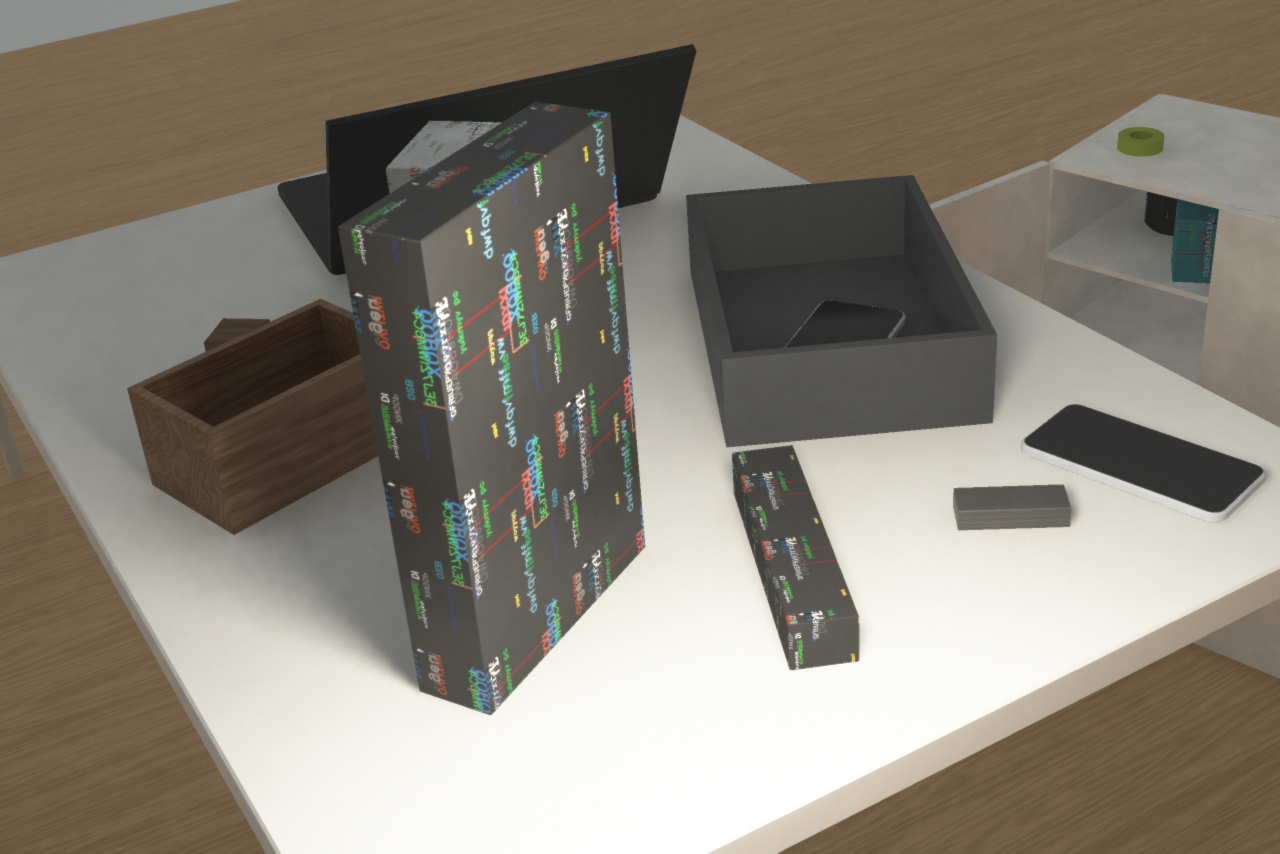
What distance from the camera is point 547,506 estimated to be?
101.3cm

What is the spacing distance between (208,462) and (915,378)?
50.9 cm

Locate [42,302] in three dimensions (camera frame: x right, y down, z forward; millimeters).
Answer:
(-549, -114, 1542)

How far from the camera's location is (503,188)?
0.90 metres

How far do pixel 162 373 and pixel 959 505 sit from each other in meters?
0.58

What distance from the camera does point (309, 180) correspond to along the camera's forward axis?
171.9cm

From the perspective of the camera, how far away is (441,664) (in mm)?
1005

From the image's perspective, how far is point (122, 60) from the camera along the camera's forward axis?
5.20 meters

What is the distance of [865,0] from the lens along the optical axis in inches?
204.98

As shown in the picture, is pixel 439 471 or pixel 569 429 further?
pixel 569 429

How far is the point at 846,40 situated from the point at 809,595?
4.09 meters

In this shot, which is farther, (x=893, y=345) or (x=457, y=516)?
(x=893, y=345)

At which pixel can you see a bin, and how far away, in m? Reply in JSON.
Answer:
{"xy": [267, 436], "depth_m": 1.185}

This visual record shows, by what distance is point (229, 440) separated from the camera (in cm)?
116.2

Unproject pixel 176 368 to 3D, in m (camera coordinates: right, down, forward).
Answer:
(-0.341, -0.043, 1.234)

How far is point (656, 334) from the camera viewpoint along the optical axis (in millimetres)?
1407

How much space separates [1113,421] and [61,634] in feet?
6.45

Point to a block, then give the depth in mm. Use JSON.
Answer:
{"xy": [1011, 507], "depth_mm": 1127}
